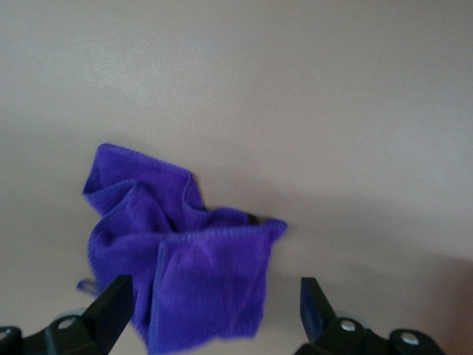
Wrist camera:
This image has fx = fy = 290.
**How far is the cloth @ (196,262) in front of your fingers, counting only the direction they point?**
approx. 3.6 centimetres

**How far does the cloth @ (196,262) sit to either side of the jaws?**
1.8 centimetres to the left

